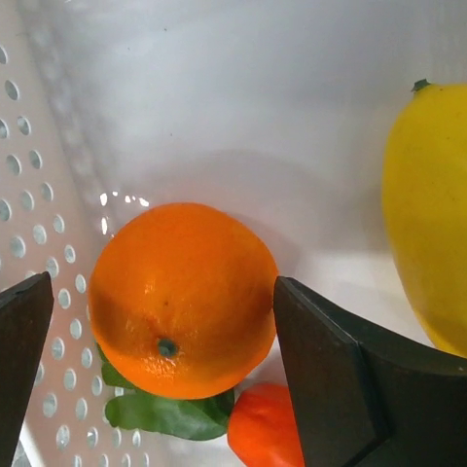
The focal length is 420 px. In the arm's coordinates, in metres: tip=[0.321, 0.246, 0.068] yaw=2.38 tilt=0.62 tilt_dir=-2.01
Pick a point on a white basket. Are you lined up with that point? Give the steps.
White basket: at (219, 102)
Where the gripper would land if it went straight down: (163, 284)
Error right in the image ~ 0.010 m
Error up in the image ~ 0.062 m
Image right, in the arm's axes = (cos(yaw), sin(yaw)) = (cos(2.38), sin(2.38)) = (-0.724, 0.690)
Image up, in the arm's axes = (-sin(yaw), cos(yaw)) = (-0.690, -0.724)
Move = error right * image right + error up * image up = 0.010 * (-0.724, 0.690) + 0.062 * (-0.690, -0.724) = (-0.050, -0.038) m
New position = tip + move = (0.321, 0.246) + (-0.050, -0.038) = (0.271, 0.208) m
Length of the move = sqrt((-0.050)**2 + (-0.038)**2) = 0.063 m
Lined up (within 0.02 m)? 0.063 >= 0.02, so no
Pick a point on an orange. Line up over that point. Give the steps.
Orange: at (182, 281)
Where the gripper would land if it went straight down: (163, 284)
Error right in the image ~ 0.010 m
Error up in the image ~ 0.008 m
Image right, in the arm's axes = (cos(yaw), sin(yaw)) = (cos(2.38), sin(2.38)) = (-0.724, 0.690)
Image up, in the arm's axes = (-sin(yaw), cos(yaw)) = (-0.690, -0.724)
Move = error right * image right + error up * image up = 0.010 * (-0.724, 0.690) + 0.008 * (-0.690, -0.724) = (-0.013, 0.001) m
New position = tip + move = (0.321, 0.246) + (-0.013, 0.001) = (0.308, 0.247) m
Length of the move = sqrt((-0.013)**2 + 0.001**2) = 0.013 m
Already lined up (within 0.02 m)? 0.013 < 0.02, so yes
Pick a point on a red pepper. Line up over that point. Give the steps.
Red pepper: at (262, 432)
Where the gripper would land if it went straight down: (163, 284)
Error right in the image ~ 0.037 m
Error up in the image ~ -0.074 m
Image right, in the arm's axes = (cos(yaw), sin(yaw)) = (cos(2.38), sin(2.38)) = (-0.724, 0.690)
Image up, in the arm's axes = (-sin(yaw), cos(yaw)) = (-0.690, -0.724)
Move = error right * image right + error up * image up = 0.037 * (-0.724, 0.690) + (-0.074) * (-0.690, -0.724) = (0.024, 0.079) m
New position = tip + move = (0.321, 0.246) + (0.024, 0.079) = (0.345, 0.325) m
Length of the move = sqrt(0.024**2 + 0.079**2) = 0.083 m
Already lined up (within 0.02 m)? 0.083 >= 0.02, so no
